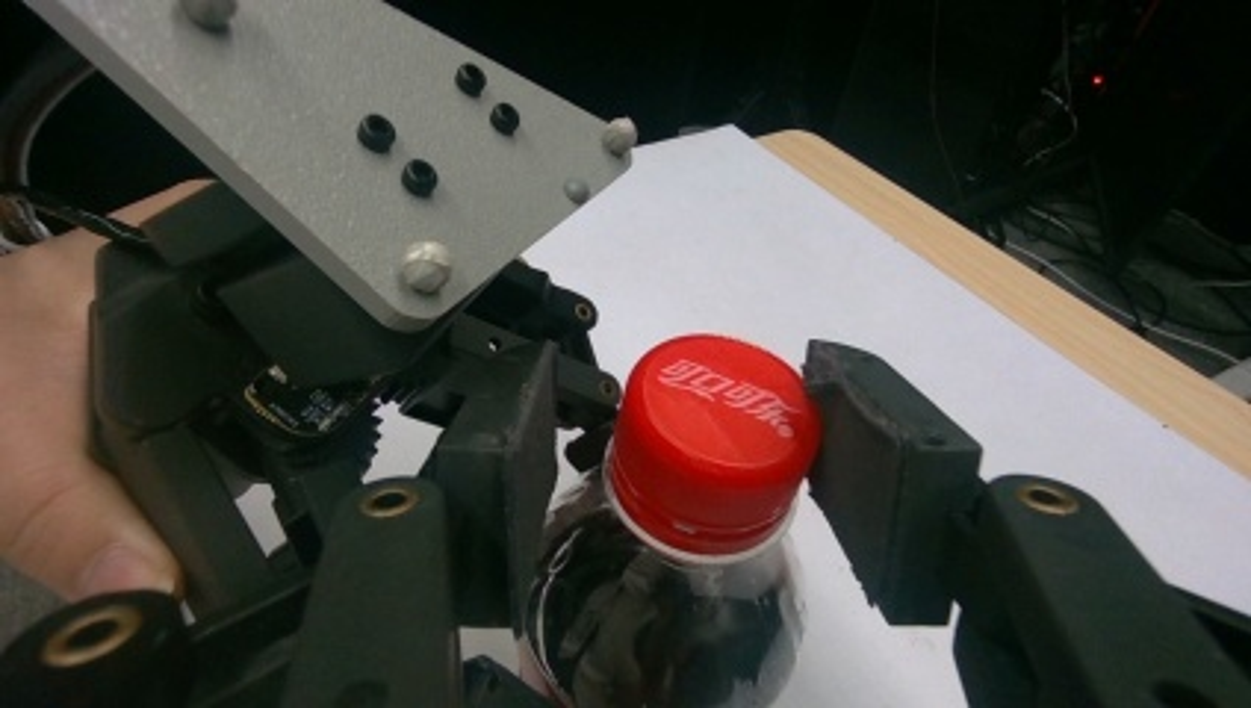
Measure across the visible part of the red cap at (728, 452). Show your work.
Real size: about 2.7 cm
Edge pixels: (620, 416), (802, 477)
Size in pixels = sqrt((802 - 620)^2 + (477 - 416)^2) = 192 px
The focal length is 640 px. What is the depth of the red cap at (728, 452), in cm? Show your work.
Depth = focal length * real size / size in pixels = 640 * 2.7 / 192 = 9.0 cm
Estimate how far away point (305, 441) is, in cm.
11.9
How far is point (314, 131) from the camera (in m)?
0.084
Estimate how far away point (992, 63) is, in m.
1.324
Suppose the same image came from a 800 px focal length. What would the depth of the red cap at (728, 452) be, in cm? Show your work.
Depth = focal length * real size / size in pixels = 800 * 2.7 / 192 = 11.2 cm
